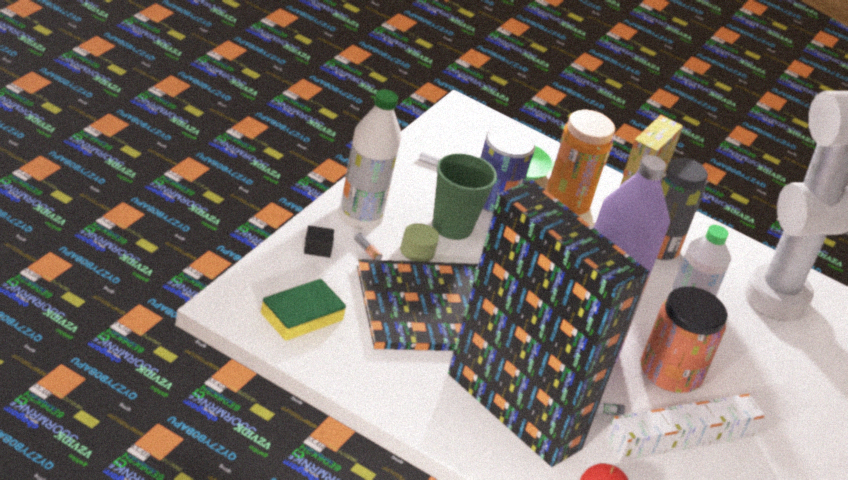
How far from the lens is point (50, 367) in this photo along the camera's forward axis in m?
2.859

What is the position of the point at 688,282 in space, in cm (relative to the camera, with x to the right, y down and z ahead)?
(36.7, 5.9, 214.6)

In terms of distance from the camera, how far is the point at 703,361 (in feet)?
6.569

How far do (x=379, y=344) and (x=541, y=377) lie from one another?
243 mm

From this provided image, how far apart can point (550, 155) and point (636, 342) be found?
39.0 cm

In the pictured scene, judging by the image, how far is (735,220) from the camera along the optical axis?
12.018 feet

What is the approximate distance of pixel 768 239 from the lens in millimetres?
3629

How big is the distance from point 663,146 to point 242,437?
1.045 meters

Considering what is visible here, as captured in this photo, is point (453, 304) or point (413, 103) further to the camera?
point (413, 103)

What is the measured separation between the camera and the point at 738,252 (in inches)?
90.93

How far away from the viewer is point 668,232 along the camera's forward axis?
2.219 metres

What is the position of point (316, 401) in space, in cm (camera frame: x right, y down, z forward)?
(-13.3, 20.0, 192.1)

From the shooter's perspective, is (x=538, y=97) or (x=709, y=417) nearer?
(x=709, y=417)

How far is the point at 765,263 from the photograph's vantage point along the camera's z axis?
2241 millimetres

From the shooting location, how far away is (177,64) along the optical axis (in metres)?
3.708

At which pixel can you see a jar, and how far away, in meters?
(581, 160), 2.228 meters

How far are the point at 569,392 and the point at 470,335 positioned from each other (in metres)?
0.164

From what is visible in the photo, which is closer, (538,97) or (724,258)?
(724,258)
